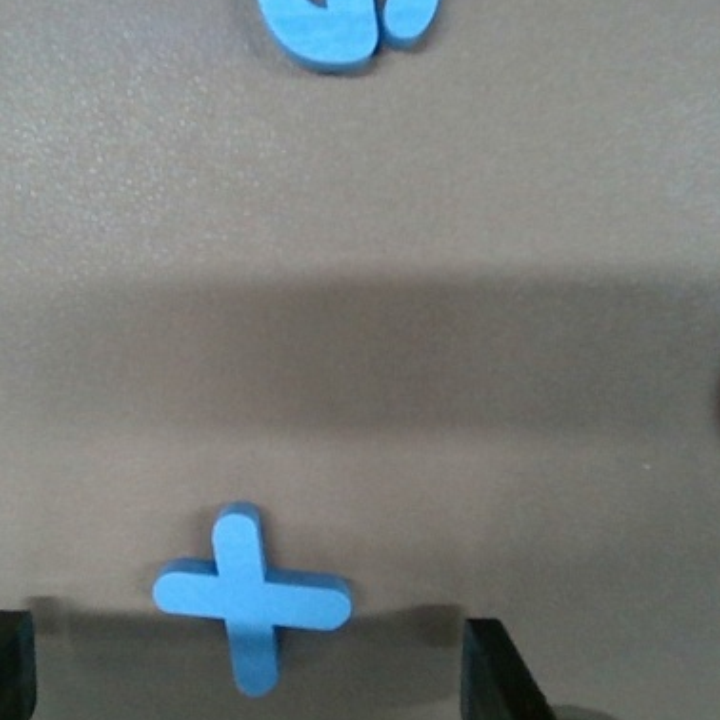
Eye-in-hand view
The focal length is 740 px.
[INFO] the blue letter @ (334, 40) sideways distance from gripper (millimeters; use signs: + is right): 17
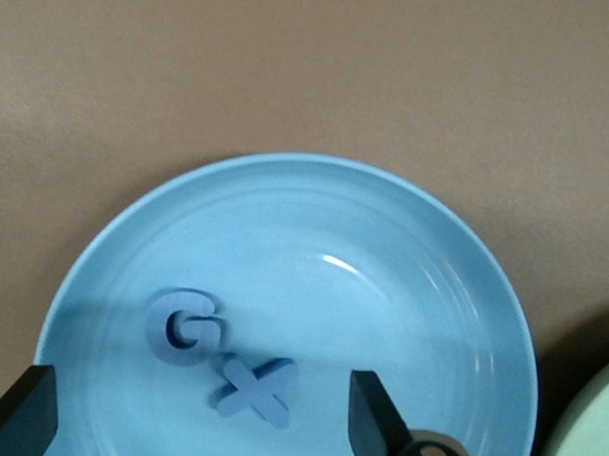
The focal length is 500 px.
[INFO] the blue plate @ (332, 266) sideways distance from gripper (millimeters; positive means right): 51
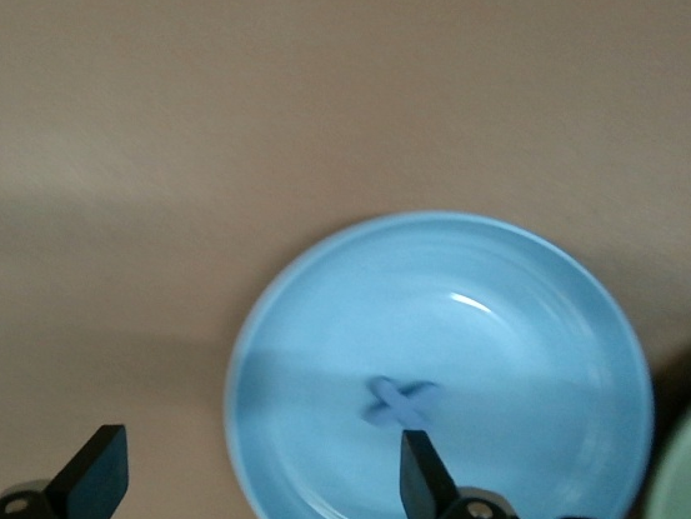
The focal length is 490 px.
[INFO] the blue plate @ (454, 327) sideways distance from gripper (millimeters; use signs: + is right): 91
